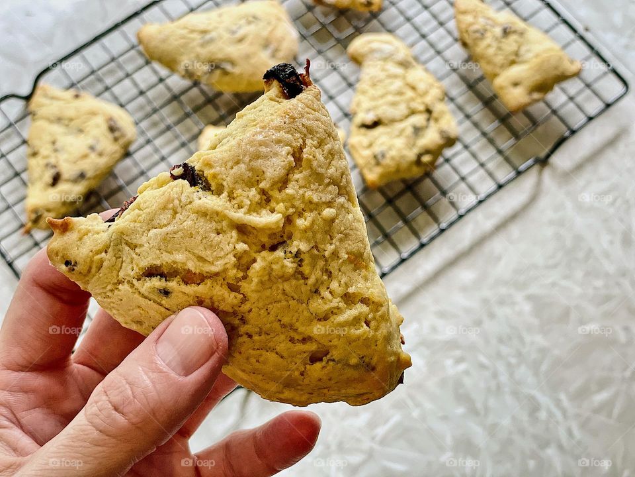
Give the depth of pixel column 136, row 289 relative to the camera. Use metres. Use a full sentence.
The scene depth at pixel column 136, row 289 is 0.198 m.

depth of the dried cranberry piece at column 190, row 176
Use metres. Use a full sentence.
The distance from the camera to the dried cranberry piece at column 190, row 176 is 0.197 m.

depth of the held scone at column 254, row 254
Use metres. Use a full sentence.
The held scone at column 254, row 254 is at a depth of 0.196 m.

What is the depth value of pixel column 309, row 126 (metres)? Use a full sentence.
In camera coordinates, pixel column 309, row 126 has a depth of 0.197 m.

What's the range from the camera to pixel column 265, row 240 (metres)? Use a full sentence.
In this image, the depth of pixel column 265, row 240 is roughly 0.196 m.

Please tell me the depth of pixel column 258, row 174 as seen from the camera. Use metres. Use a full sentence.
Pixel column 258, row 174 is at a depth of 0.194 m.

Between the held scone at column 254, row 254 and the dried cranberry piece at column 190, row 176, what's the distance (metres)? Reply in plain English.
Straight-line distance, the held scone at column 254, row 254 to the dried cranberry piece at column 190, row 176: 0.022 m.

